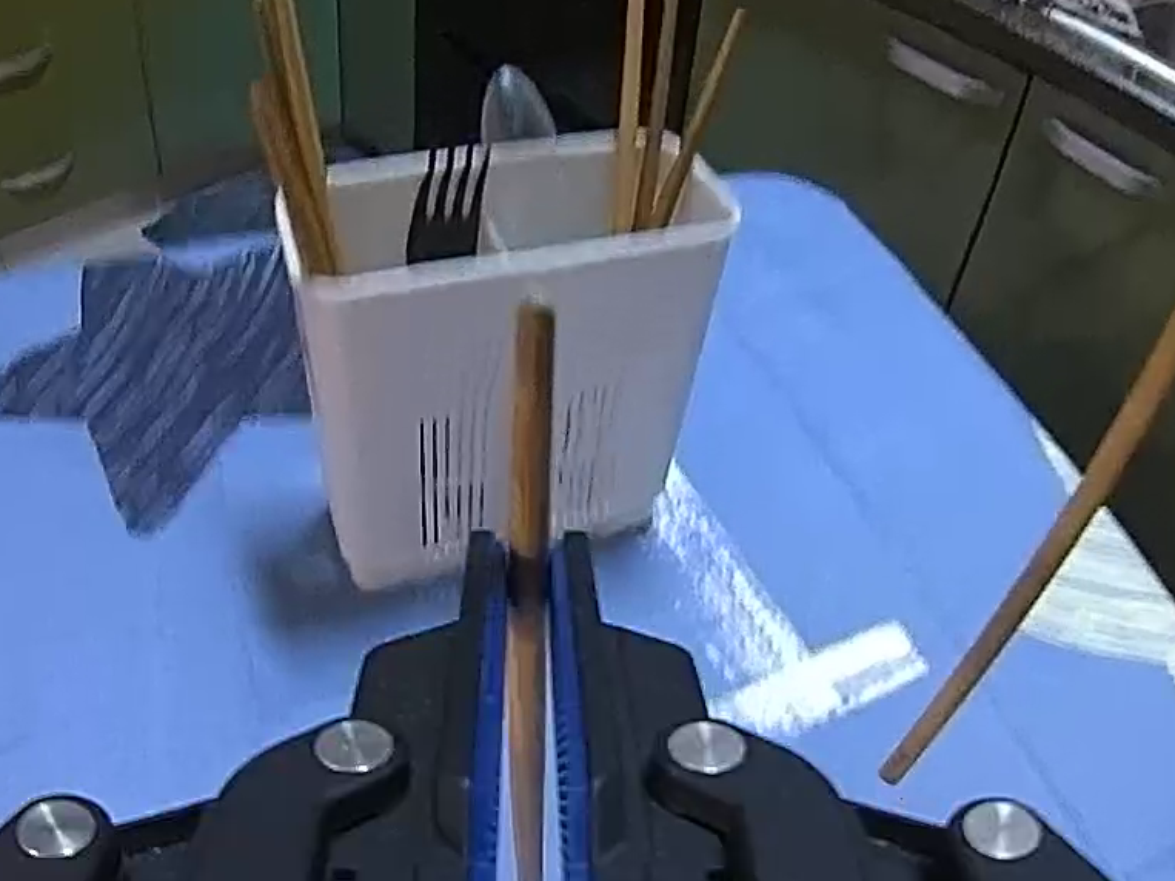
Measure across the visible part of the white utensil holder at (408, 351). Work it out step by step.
Actual size ~ 13.4 cm
Opposite edges: (310, 385), (708, 312)
Size in the image = sqrt((708 - 310)**2 + (385 - 312)**2) = 405 px
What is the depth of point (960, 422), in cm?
45.5
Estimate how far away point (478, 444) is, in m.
0.325
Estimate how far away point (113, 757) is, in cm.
29.7
